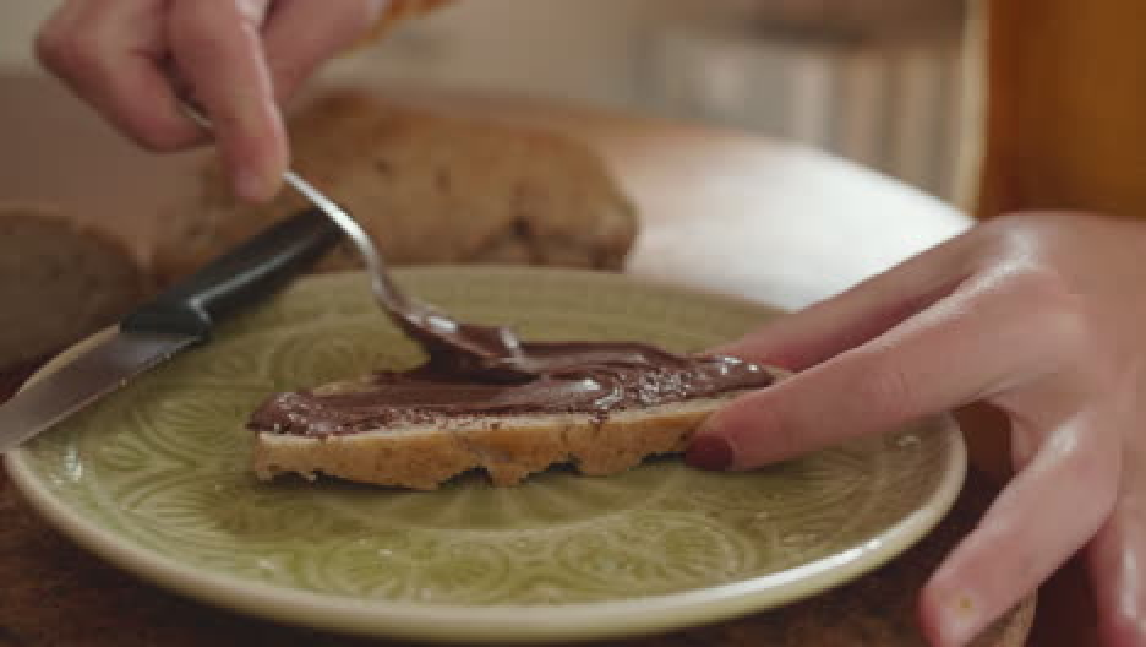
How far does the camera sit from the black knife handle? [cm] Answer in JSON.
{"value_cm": 54.7}
